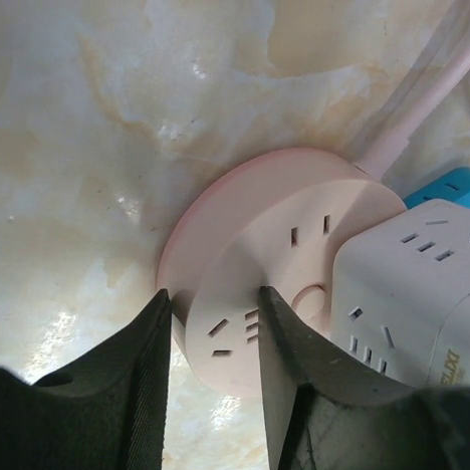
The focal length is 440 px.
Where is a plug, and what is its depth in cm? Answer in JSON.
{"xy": [463, 186], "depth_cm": 19.5}
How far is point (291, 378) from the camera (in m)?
0.078
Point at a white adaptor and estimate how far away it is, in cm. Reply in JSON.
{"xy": [463, 295], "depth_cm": 11.8}
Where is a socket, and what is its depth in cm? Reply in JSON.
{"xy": [262, 231], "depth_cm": 13.5}
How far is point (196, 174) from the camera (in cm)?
14.8
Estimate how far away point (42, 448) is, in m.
0.039
